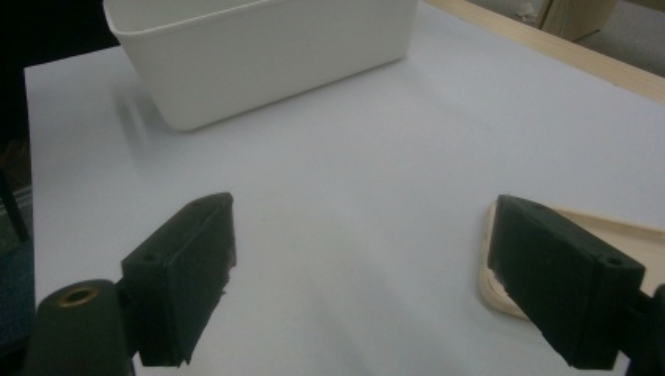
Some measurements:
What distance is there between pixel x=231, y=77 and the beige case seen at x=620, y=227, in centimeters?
30.1 cm.
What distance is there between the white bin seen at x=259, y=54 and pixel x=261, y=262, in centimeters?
17.4 cm.
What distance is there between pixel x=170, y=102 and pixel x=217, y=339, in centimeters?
19.2 cm.
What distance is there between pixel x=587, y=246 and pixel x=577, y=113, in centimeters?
29.0 cm.
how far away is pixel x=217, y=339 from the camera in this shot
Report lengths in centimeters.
18.8 cm.
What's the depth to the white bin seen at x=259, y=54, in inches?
11.2 in.
